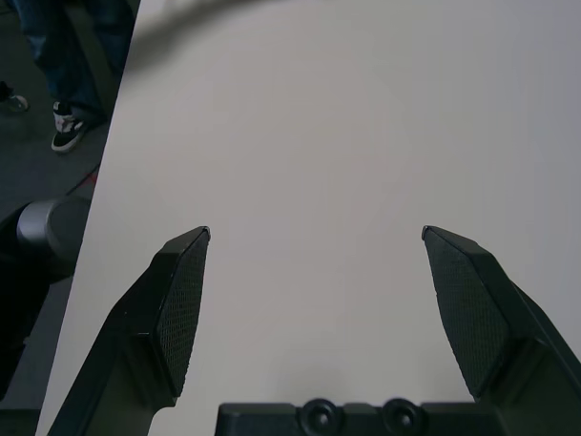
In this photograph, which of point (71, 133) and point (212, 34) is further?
point (71, 133)

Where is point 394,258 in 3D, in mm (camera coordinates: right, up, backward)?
(63, -24, -230)

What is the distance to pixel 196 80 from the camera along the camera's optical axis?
1.115 feet

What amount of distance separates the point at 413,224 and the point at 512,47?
17.6cm

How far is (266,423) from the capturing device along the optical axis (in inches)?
2.39

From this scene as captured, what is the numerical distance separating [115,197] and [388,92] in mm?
229

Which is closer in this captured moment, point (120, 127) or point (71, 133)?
point (120, 127)

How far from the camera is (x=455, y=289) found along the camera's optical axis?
0.339 feet

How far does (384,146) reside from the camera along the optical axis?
0.269m

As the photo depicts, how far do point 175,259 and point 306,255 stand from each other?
146 mm

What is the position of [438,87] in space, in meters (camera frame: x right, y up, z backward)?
(0.112, 0.099, -0.285)

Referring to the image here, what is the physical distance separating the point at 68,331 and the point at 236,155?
168 mm

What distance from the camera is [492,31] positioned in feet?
0.996

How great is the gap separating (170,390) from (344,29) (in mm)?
334

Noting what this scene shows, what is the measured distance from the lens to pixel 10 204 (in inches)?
52.52

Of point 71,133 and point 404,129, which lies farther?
point 71,133

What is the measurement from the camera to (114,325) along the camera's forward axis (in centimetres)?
8.0

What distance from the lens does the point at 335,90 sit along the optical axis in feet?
0.996

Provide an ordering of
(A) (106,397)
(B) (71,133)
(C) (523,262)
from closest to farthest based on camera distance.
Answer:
(A) (106,397)
(C) (523,262)
(B) (71,133)

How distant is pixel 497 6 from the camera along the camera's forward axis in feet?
1.048

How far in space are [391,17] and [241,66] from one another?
14.0 centimetres

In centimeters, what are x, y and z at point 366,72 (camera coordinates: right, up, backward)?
(6.2, 11.9, -30.6)

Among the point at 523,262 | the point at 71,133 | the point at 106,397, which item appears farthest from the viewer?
the point at 71,133
